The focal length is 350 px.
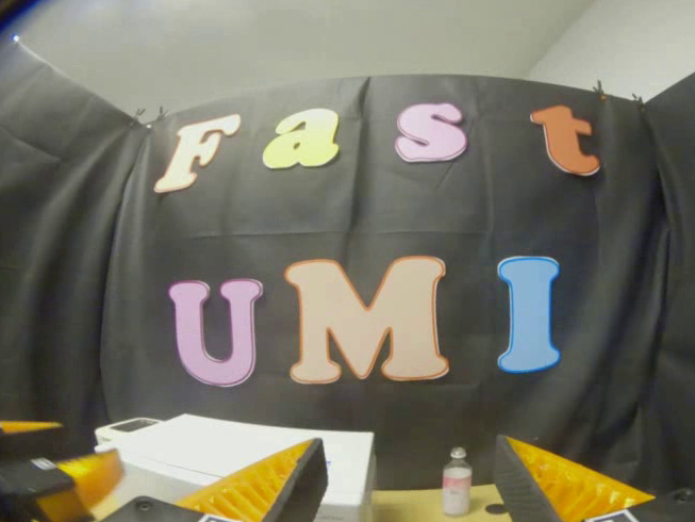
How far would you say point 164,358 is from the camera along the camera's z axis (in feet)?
2.684

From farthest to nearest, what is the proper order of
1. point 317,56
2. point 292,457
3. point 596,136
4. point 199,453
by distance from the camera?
point 317,56 → point 596,136 → point 199,453 → point 292,457

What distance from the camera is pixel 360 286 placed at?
77.4 cm

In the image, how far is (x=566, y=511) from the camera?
6.1 cm

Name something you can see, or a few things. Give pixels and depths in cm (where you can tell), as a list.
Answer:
- microwave oven [241, 460]
- small bottle [457, 483]: 51.3 cm

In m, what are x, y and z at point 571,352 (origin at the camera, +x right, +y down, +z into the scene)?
(0.526, 0.238, 0.651)

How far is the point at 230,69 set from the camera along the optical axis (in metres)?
1.784

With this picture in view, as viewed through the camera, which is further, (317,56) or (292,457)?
(317,56)

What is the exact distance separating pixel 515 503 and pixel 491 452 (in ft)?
2.401

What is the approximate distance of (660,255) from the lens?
62.8 cm

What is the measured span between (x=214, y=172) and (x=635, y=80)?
5.261ft

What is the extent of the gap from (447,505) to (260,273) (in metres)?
0.741

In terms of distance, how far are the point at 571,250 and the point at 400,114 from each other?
0.626m

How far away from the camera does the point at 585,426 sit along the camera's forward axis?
60.4 centimetres

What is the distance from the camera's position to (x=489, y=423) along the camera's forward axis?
0.651m

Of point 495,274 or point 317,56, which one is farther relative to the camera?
point 317,56

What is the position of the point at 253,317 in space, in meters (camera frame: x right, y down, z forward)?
(-0.231, 0.150, 0.796)

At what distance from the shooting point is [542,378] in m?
0.658
